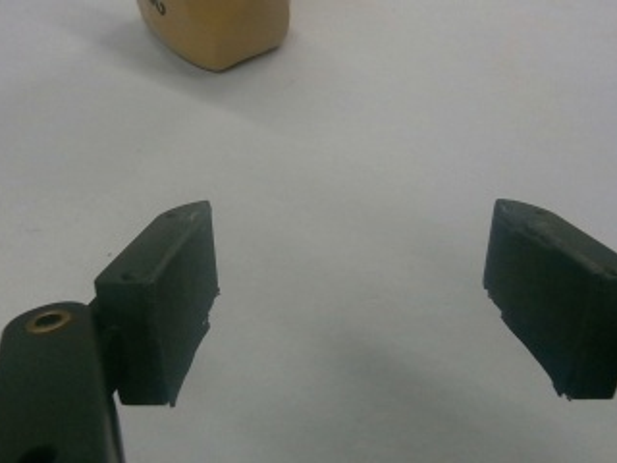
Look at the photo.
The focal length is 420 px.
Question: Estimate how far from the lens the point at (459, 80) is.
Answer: about 22.2 cm

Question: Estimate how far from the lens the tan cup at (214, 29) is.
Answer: about 19.4 cm

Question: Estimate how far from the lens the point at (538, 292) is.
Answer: about 8.3 cm

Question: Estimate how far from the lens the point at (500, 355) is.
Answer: about 13.5 cm

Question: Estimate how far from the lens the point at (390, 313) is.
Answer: about 14.2 cm

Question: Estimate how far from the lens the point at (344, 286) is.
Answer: about 14.7 cm

